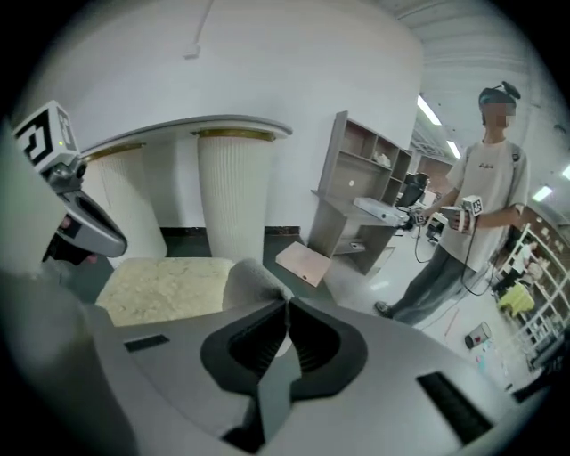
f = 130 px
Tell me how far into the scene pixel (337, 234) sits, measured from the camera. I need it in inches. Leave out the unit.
36.1

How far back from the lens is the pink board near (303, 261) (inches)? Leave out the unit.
36.5

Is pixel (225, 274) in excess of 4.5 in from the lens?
yes

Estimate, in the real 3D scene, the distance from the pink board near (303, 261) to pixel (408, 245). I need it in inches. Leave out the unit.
102.2

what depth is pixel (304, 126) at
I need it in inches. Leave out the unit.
32.1

